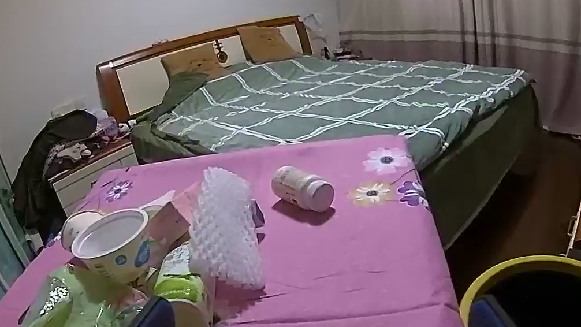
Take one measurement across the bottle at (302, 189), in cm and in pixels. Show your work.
Real size ≈ 9.0 cm
Endpoints: (272, 178), (332, 200)
Apparent size = √((332 − 272)² + (200 − 178)²) = 64 px
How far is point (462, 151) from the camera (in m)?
1.143
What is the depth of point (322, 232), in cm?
42.5
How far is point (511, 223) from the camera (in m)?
1.624
